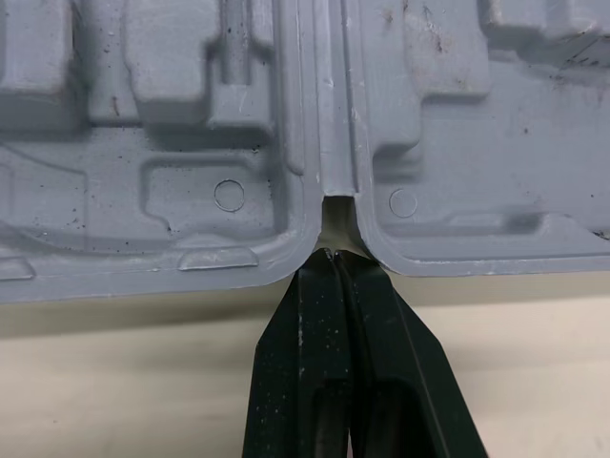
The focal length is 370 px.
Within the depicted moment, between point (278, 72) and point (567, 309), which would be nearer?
point (278, 72)

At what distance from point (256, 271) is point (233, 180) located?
3.0cm

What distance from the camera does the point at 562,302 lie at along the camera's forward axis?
11.9 cm

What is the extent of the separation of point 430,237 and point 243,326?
5.6cm

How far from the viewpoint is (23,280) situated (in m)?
0.068

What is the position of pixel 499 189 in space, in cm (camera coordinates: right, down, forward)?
(6.0, -1.3, 11.5)

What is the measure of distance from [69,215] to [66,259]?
0.020 meters

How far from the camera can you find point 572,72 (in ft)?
0.405

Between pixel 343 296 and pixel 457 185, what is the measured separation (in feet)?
0.186

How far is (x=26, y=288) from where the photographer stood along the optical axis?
6.8 centimetres

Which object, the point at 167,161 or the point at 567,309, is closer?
the point at 167,161

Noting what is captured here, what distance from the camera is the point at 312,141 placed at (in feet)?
0.272

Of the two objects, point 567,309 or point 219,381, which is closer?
point 219,381

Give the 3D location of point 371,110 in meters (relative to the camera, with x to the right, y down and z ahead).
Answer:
(0.015, -0.028, 0.087)

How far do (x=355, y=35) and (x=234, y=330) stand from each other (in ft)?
0.259

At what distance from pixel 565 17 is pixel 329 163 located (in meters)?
0.087

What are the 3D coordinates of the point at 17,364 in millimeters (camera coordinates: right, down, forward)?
(-68, 32, 88)

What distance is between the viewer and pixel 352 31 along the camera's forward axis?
0.285 ft

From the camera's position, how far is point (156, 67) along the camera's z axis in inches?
3.10

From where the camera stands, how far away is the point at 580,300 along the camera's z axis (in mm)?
121

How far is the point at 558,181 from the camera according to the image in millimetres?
120
